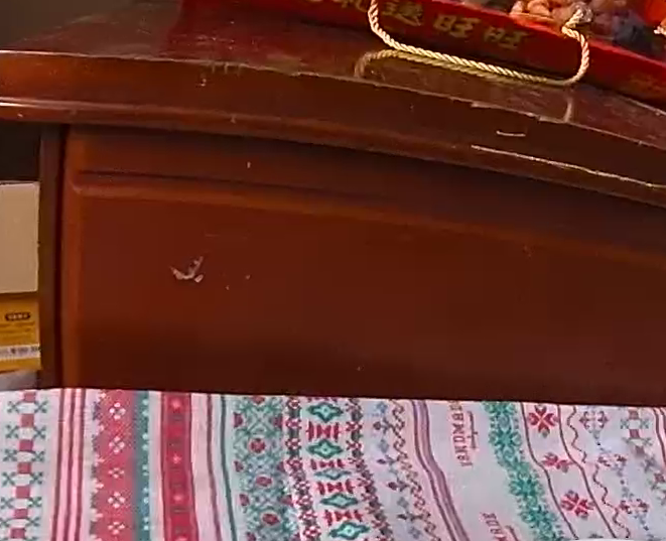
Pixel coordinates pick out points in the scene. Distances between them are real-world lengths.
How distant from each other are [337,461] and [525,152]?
16.2 cm

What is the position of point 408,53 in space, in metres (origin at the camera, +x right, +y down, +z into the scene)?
(0.041, -0.136, 0.457)

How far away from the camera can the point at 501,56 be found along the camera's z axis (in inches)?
20.89

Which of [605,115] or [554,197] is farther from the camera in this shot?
[605,115]

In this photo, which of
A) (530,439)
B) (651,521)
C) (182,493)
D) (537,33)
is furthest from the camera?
(537,33)

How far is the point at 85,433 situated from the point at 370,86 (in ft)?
0.62

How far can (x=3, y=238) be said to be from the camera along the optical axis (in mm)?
451

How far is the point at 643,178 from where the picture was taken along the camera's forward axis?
33.0 cm

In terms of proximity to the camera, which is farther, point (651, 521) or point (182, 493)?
point (651, 521)

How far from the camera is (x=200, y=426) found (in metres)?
0.33

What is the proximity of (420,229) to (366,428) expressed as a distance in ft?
0.32

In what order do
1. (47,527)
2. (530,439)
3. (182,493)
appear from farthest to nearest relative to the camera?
(530,439) → (182,493) → (47,527)

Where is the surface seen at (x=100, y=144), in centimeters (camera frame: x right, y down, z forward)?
(-10.2, -5.8, 31.6)

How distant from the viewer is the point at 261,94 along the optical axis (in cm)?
30.0

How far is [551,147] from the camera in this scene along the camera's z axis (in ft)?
1.05

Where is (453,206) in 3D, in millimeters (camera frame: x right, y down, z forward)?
(54, -30, 342)

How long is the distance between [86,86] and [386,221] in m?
0.15

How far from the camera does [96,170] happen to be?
32.0 centimetres

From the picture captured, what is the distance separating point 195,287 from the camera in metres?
0.35

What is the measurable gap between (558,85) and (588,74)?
0.08m

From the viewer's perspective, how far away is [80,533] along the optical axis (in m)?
0.28

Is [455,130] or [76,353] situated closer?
[455,130]

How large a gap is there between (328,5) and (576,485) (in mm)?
360
